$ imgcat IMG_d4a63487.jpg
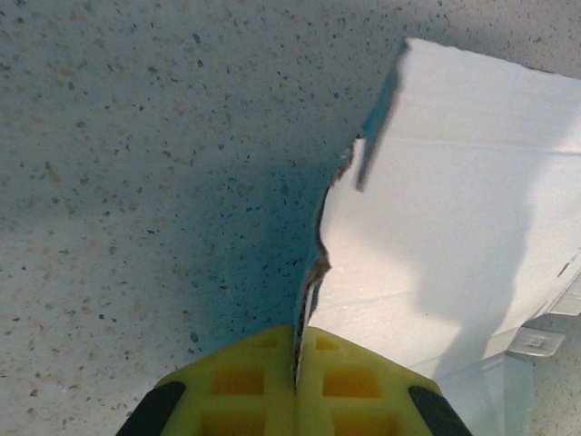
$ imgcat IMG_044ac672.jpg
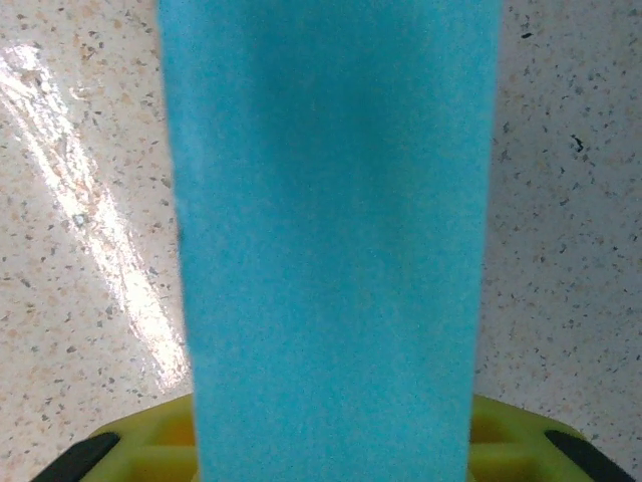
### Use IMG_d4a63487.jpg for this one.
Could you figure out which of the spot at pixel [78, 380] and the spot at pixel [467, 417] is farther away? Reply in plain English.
The spot at pixel [467, 417] lies farther out.

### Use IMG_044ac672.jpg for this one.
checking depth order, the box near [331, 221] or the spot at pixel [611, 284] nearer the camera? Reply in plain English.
It's the box near [331, 221].

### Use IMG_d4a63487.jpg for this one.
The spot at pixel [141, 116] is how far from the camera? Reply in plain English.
I'd say 157 millimetres.

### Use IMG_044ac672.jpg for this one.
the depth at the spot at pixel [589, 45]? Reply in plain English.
163 millimetres from the camera.

